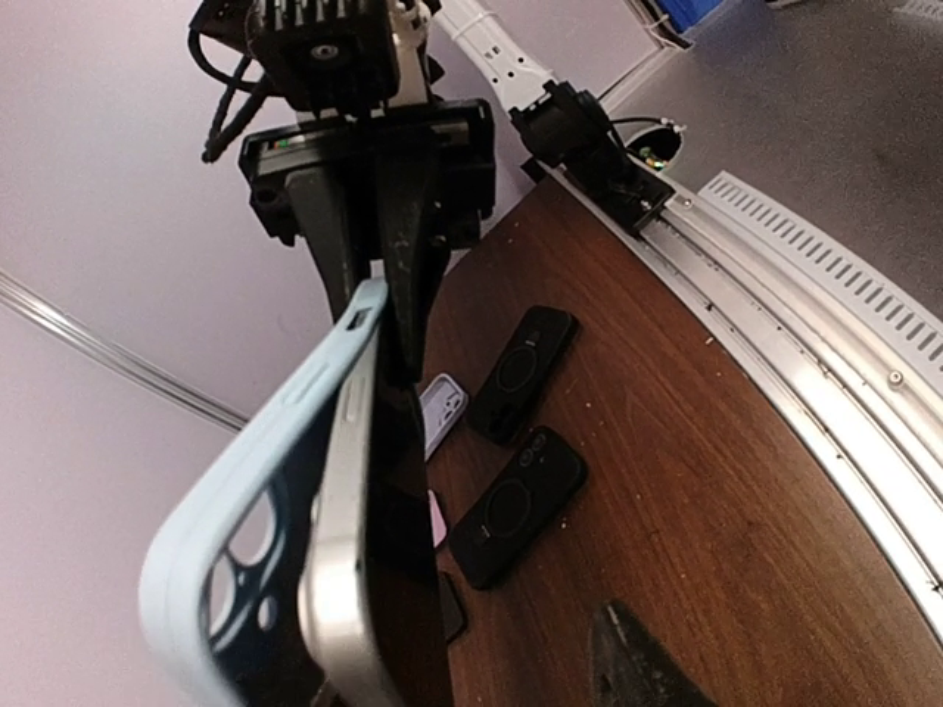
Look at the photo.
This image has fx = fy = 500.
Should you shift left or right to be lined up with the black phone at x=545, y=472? right
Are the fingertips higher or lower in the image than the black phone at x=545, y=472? lower
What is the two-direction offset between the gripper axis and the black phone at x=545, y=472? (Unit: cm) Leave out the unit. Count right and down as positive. 4.7, 16.3
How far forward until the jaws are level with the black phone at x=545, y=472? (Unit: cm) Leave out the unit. 27.7
